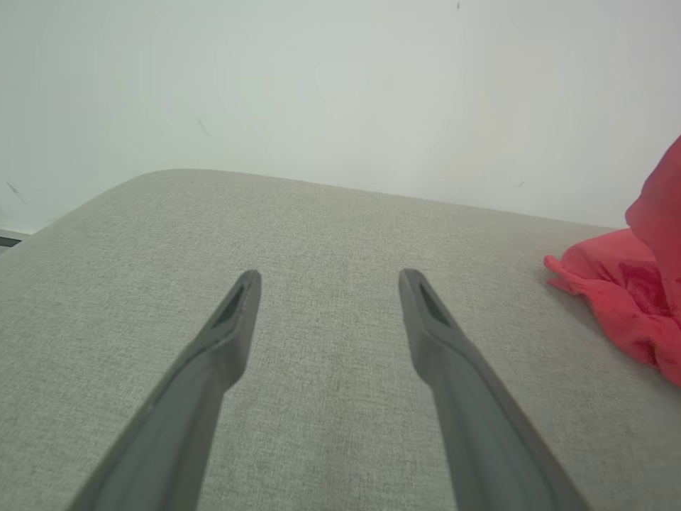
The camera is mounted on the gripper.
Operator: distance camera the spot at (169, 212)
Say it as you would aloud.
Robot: Three hundred seventy millimetres.
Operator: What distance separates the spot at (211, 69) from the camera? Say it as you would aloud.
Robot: Five hundred ninety-one millimetres.
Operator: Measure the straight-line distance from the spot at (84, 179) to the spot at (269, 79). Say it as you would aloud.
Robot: Four hundred fifty-six millimetres.
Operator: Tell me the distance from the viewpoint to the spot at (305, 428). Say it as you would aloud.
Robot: One hundred eighty-eight millimetres.
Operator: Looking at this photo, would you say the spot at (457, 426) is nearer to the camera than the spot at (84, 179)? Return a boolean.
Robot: True
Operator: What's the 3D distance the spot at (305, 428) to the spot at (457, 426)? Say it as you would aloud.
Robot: One hundred forty-two millimetres.
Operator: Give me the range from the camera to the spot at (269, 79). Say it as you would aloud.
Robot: Five hundred ninety-four millimetres.
